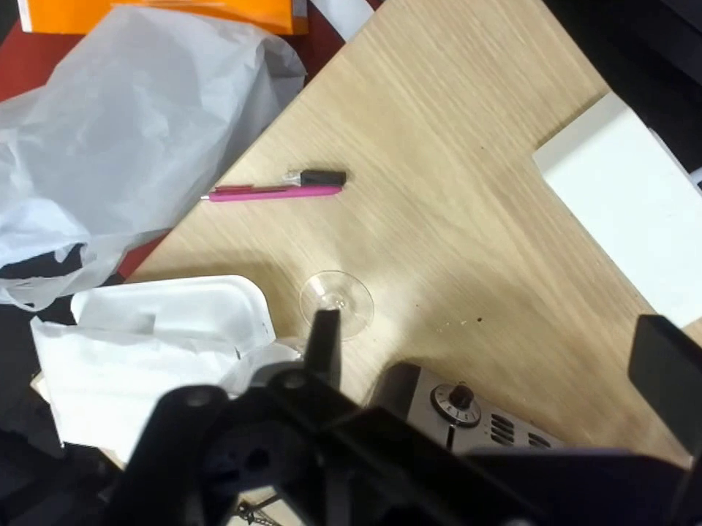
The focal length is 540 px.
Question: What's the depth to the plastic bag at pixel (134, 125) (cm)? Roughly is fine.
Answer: ~56cm

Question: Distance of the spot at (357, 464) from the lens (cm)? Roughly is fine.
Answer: ~9cm

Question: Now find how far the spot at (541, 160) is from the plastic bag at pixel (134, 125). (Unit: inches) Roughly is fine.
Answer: ~16in

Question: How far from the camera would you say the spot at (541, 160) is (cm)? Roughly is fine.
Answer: ~42cm

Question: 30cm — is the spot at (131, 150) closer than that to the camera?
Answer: Nope

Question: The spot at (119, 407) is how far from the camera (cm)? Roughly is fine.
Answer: ~60cm

